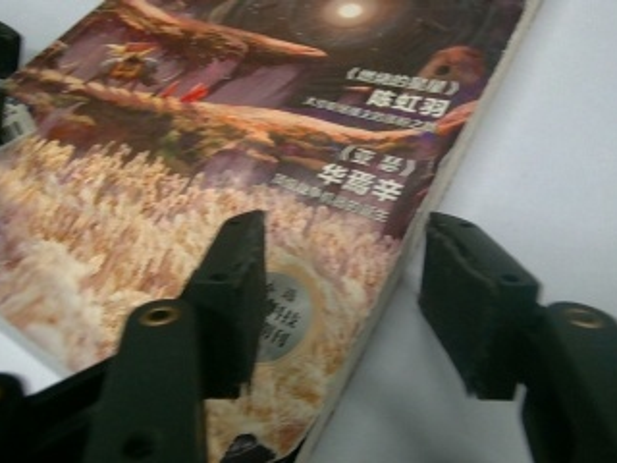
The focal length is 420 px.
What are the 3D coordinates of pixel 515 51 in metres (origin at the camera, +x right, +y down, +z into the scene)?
(0.075, -0.065, 0.150)

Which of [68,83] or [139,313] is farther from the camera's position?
[68,83]

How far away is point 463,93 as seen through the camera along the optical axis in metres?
0.131

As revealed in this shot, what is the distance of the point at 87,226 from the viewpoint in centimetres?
13.2

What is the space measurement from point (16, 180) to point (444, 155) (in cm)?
14.5

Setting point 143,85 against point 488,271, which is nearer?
point 488,271

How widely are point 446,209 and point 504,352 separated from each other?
0.196 feet

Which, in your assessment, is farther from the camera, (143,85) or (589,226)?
(143,85)

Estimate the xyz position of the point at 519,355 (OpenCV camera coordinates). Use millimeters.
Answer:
(36, 21, 71)

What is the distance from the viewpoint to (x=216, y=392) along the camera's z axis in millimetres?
74

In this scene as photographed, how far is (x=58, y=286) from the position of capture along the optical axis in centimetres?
12.2

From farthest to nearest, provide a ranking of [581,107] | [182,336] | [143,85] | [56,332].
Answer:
1. [143,85]
2. [581,107]
3. [56,332]
4. [182,336]

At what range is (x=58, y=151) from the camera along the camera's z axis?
152mm

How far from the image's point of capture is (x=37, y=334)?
11.6cm

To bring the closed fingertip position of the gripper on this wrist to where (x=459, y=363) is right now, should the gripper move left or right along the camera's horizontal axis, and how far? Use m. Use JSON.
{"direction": "right", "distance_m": 0.019}

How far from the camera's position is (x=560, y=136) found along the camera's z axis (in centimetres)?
13.2

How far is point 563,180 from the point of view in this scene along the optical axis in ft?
0.405

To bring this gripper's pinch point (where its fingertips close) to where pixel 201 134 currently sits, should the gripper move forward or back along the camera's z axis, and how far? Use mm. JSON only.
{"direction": "forward", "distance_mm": 33}

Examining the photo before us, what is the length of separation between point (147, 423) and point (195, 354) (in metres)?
0.013

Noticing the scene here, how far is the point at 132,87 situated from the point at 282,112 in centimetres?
6.5

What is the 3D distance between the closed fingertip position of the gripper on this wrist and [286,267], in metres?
0.016

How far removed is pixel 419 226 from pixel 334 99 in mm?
55

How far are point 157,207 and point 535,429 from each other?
0.372ft

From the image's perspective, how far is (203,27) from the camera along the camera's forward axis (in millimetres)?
177

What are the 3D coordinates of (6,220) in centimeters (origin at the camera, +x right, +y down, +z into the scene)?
(-10.0, -0.4, 13.9)

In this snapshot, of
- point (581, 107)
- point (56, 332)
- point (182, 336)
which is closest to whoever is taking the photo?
point (182, 336)

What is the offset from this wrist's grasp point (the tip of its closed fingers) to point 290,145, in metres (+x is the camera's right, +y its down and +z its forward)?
(-0.015, -0.036, 0.023)
